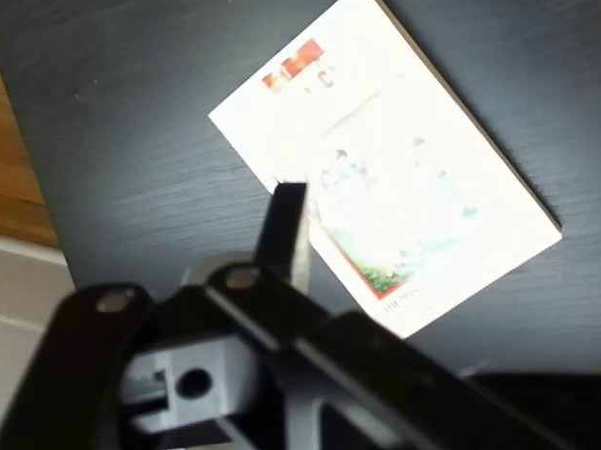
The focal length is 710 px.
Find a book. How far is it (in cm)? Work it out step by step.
Position in the image: (347, 121)
Edges: (286, 47), (479, 291)
Apparent size = √((479 − 286)² + (291 − 47)²) = 311 px
Actual size ≈ 19.5 cm
Distance from the camera = focal length × actual size / apparent size = 710 × 19.5 / 311 = 44.5 cm
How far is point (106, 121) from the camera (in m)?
0.486
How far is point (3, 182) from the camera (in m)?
1.126
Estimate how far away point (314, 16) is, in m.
0.441
